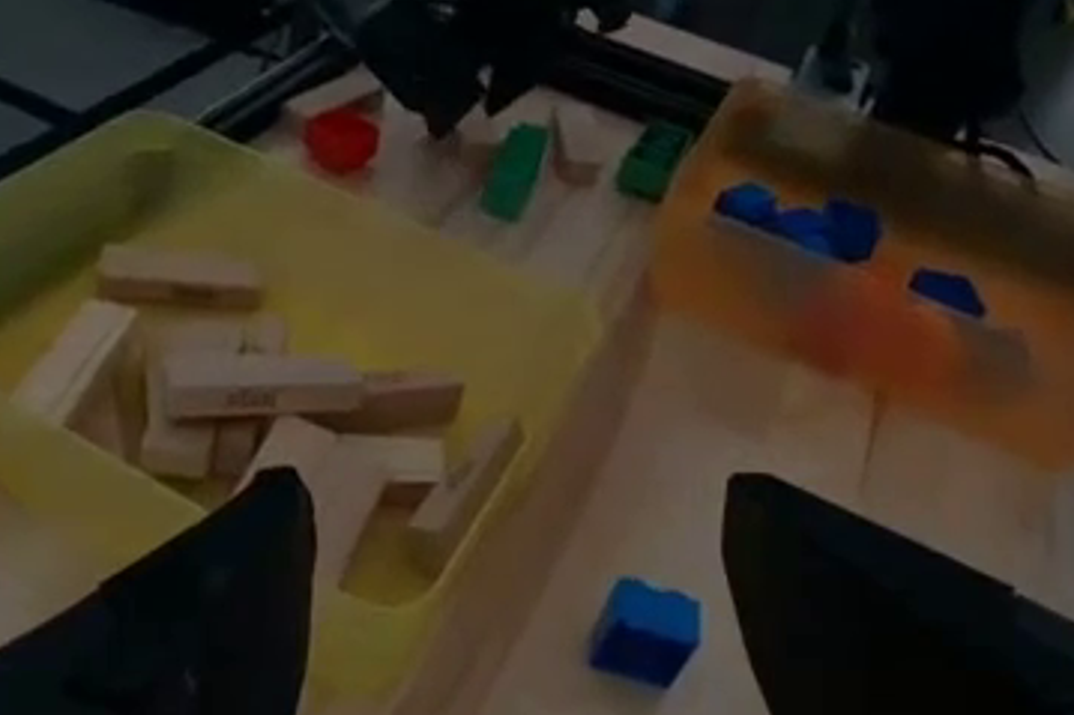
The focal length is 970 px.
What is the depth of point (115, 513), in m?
0.339
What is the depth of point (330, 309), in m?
0.486
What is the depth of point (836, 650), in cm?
8.4
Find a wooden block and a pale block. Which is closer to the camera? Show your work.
Wooden block: pixel (189, 276), depth ≈ 46.5 cm
Pale block: pixel (222, 387), depth ≈ 38.2 cm
Compare the depths: 38.2 < 46.5
Closer to the camera: pale block
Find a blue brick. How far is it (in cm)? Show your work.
Pixel: (650, 620)
Edge pixels: (600, 619), (695, 648)
Size in the image = √((695 − 600)² + (648 − 619)²) = 99 px
Actual size ≈ 3.5 cm
Depth = focal length × actual size ÷ size in the image = 970 × 3.5 ÷ 99 = 34.3 cm
